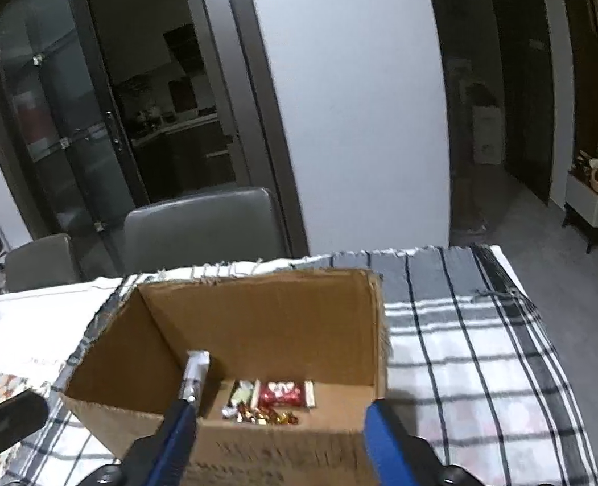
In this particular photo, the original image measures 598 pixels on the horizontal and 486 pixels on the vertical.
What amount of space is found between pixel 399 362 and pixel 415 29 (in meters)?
1.13

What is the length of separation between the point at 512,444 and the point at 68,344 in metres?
0.68

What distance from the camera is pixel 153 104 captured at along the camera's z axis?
3543 mm

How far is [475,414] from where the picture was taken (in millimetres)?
288

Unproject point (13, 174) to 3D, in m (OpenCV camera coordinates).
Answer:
(-1.581, -0.483, 1.484)

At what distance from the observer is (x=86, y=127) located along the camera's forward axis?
1421 mm

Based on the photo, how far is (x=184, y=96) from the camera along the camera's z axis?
11.533 feet

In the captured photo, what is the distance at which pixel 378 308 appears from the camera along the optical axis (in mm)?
232

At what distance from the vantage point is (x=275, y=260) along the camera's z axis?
0.61 metres

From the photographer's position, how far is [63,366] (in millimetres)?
461

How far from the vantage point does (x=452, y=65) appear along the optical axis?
2.96 meters

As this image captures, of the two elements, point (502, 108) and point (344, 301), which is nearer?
point (344, 301)

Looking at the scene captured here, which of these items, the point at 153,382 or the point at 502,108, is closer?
the point at 153,382

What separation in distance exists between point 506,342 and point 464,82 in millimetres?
3409

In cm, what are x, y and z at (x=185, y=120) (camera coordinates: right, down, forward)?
(-116.9, -135.1, 346.6)

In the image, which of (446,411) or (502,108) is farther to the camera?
(502,108)

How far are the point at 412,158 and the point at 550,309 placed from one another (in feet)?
3.17

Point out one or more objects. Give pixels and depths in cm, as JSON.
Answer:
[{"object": "cardboard box", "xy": [253, 369], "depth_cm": 35.2}]
